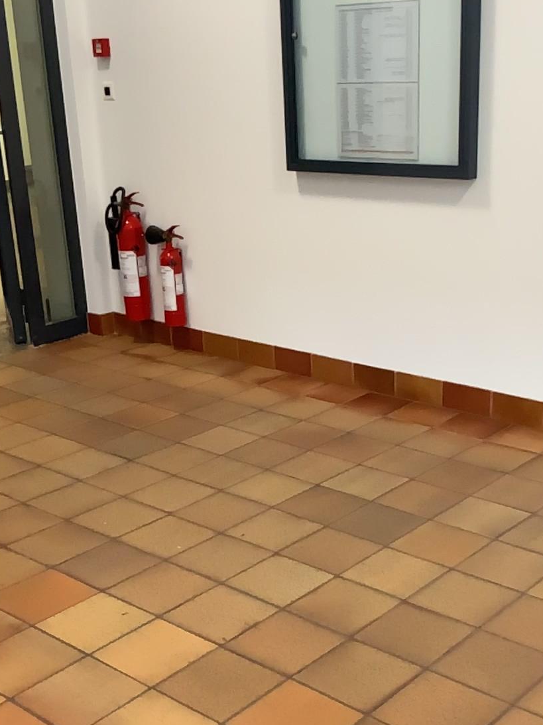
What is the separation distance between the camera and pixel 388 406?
15.1 feet

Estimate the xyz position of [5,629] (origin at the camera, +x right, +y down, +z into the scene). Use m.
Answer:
(-0.74, 0.74, 2.91)

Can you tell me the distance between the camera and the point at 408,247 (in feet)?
15.0

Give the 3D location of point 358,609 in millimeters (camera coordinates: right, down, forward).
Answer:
(246, 700, 2954)

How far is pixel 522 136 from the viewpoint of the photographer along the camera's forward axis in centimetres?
407

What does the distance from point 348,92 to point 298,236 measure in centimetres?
71

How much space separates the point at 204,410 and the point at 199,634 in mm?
1860

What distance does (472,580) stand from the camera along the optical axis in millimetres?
3098

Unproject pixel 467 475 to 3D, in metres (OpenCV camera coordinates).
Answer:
(0.72, 0.42, 3.85)

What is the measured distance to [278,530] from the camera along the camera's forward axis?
3.46m

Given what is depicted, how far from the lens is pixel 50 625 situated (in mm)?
2925

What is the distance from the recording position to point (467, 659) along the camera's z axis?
268 centimetres

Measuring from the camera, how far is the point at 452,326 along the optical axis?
14.8 ft

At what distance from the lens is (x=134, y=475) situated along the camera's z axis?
396 centimetres
